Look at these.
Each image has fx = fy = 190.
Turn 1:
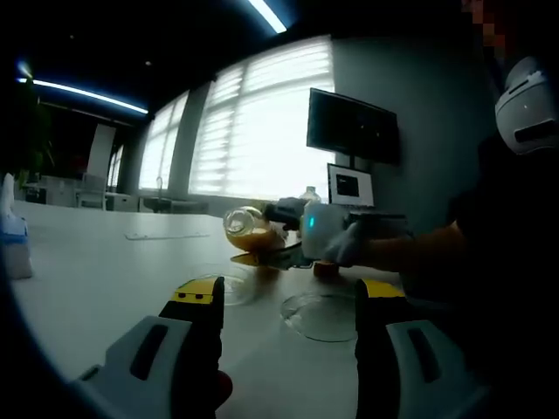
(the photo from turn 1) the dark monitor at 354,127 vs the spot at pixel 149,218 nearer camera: The spot at pixel 149,218
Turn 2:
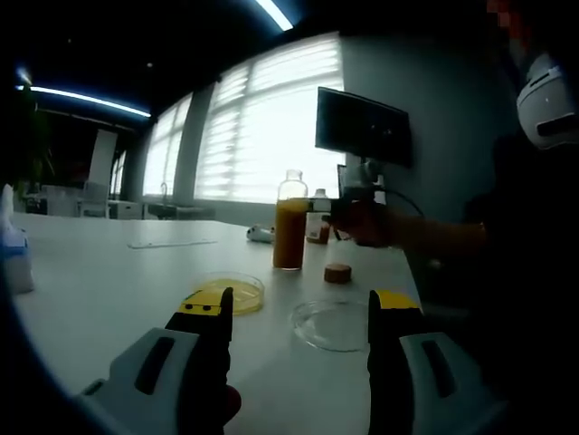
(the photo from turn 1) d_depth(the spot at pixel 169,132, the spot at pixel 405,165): 1637 millimetres
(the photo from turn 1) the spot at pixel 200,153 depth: 2126 millimetres
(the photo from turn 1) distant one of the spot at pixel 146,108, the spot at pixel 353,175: The spot at pixel 146,108
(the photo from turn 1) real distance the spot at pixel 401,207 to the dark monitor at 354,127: 605 millimetres
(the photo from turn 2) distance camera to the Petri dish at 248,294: 250 millimetres
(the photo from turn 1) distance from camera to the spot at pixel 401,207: 1055 millimetres
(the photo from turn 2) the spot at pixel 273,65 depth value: 1706 millimetres
